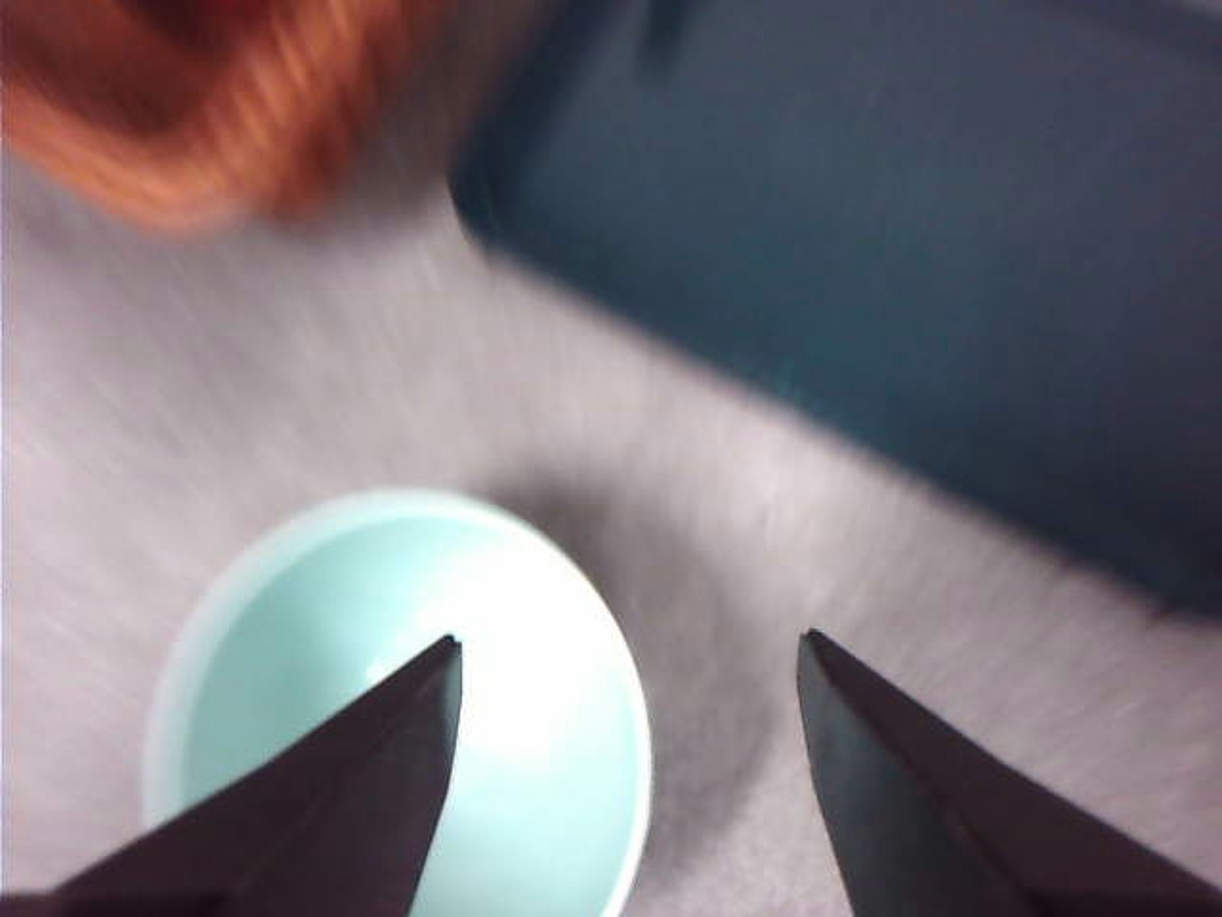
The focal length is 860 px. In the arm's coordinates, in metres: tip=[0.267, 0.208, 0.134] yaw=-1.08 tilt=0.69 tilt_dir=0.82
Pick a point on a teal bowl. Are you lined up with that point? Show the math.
Teal bowl: pixel (375, 574)
Going straight down, the gripper lands at: (737, 681)
Offset right in the picture ≈ -0.093 m
Offset up in the picture ≈ 0.027 m
Picture right, in the arm's axes = (cos(yaw), sin(yaw)) = (cos(-1.08), sin(-1.08)) = (0.471, -0.882)
Picture up, in the arm's axes = (-sin(yaw), cos(yaw)) = (0.882, 0.471)
Move = offset right · picture right + offset up · picture up = -0.093 · (0.471, -0.882) + 0.027 · (0.882, 0.471) = (-0.020, 0.095) m
Goal = tip + move = (0.267, 0.208) + (-0.020, 0.095) = (0.247, 0.303) m
Length of the move = √((-0.020)² + 0.095²) = 0.097 m
Lined up (within 0.02 m)? 0.097 ≥ 0.02, so no
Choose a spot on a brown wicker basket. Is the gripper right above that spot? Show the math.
Brown wicker basket: pixel (264, 90)
Going straight down, the gripper lands at: (737, 681)
Offset right in the picture ≈ -0.113 m
Offset up in the picture ≈ 0.150 m
Picture right, in the arm's axes = (cos(yaw), sin(yaw)) = (cos(-1.08), sin(-1.08)) = (0.471, -0.882)
Picture up, in the arm's axes = (-sin(yaw), cos(yaw)) = (0.882, 0.471)
Move = offset right · picture right + offset up · picture up = -0.113 · (0.471, -0.882) + 0.150 · (0.882, 0.471) = (0.079, 0.170) m
Goal = tip + move = (0.267, 0.208) + (0.079, 0.170) = (0.346, 0.378) m
Length of the move = √(0.079² + 0.170²) = 0.187 m
Lined up (within 0.02 m)? 0.187 ≥ 0.02, so no
